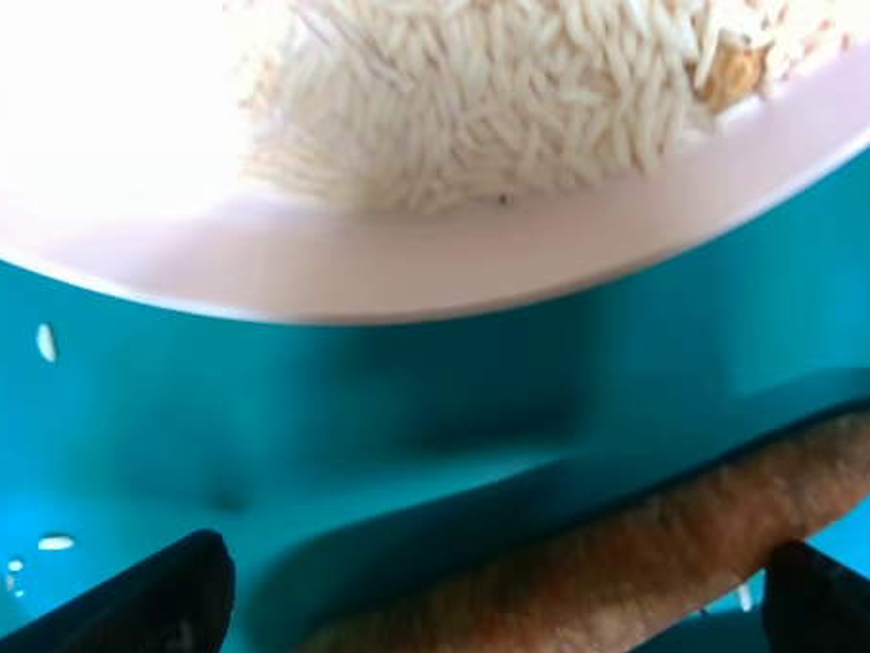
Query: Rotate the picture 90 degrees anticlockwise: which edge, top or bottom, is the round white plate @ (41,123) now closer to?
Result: Bottom
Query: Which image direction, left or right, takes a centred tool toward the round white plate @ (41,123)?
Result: Left
